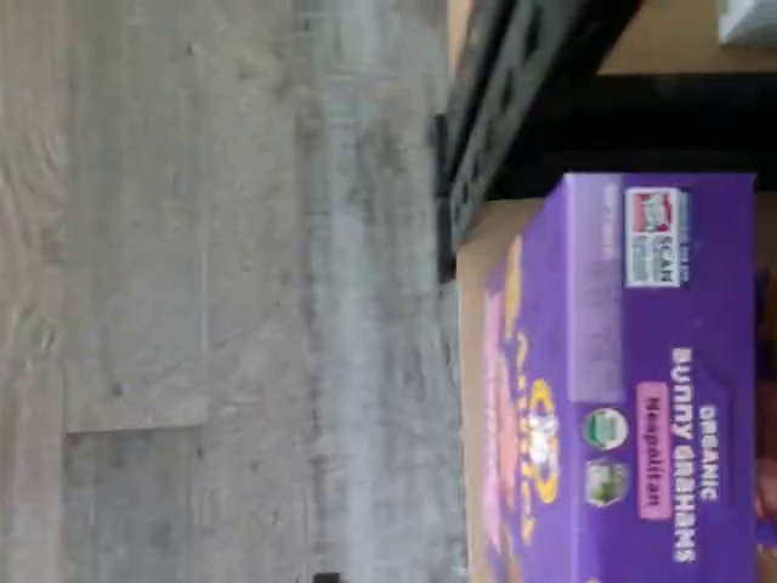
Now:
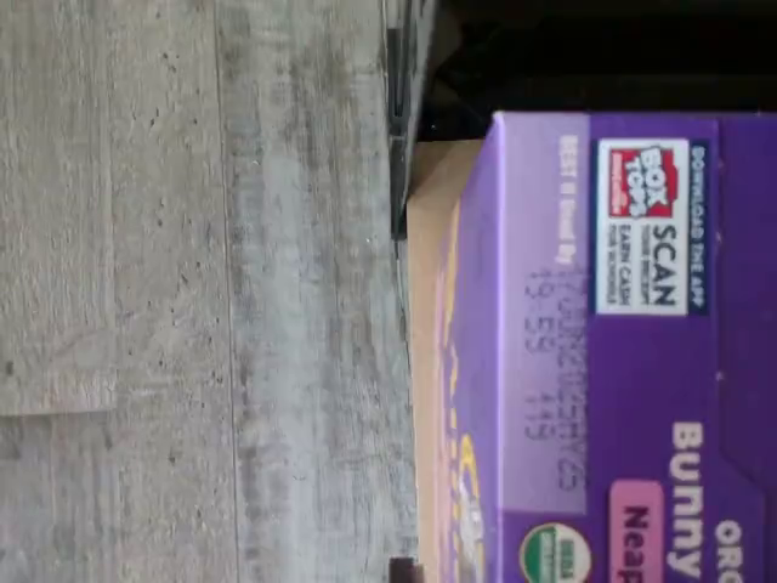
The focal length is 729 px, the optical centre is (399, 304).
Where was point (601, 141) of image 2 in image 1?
[628, 189]
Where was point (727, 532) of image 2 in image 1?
[706, 412]
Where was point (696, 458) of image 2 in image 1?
[687, 368]
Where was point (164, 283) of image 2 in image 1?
[249, 319]
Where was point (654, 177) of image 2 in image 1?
[659, 209]
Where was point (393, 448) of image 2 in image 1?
[438, 458]
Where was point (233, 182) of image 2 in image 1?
[306, 236]
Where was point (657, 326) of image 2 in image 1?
[662, 293]
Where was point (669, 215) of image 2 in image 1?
[668, 230]
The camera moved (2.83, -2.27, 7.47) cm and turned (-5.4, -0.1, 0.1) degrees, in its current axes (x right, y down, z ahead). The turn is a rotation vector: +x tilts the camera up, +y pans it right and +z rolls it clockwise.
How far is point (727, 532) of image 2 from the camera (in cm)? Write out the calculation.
Match in image 1: (706, 412)
Lens distortion: small
Corrected for the turn = (706, 412) rotated by (5.4, 0.1, -0.1) degrees = (705, 342)
Disparity in y = 342 - 532 = -190 px
Pixels from centre = 342 - 304 = 38 px
Depth = (focal length · move down - pixels from centre · move ahead) / disparity = (729 · (-2.27) - 38 · 7.47) / (-190) = (-1654.83 - 283.86) / (-190) = -1938.69 / (-190) = 10.2 cm
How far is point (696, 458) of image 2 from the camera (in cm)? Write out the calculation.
Match in image 1: (687, 368)
Lens distortion: small
Corrected for the turn = (687, 368) rotated by (5.4, 0.1, -0.1) degrees = (687, 299)
Disparity in y = 299 - 458 = -159 px
Pixels from centre = 299 - 304 = -5 px
Depth = (focal length · move down - pixels from centre · move ahead) / disparity = (729 · (-2.27) - (-5) · 7.47) / (-159) = (-1654.83 - (-37.35)) / (-159) = -1617.48 / (-159) = 10.2 cm
